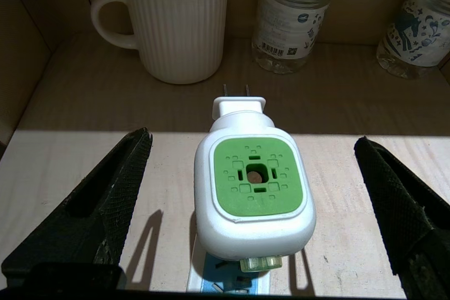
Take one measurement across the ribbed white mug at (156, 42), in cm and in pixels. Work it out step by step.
Physical size ≈ 11.9 cm
Edges: (108, 42), (223, 42)
Apparent size = 223 − 108 = 115 px
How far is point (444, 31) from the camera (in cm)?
27.3
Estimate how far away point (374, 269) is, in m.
0.208
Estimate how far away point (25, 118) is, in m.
0.261
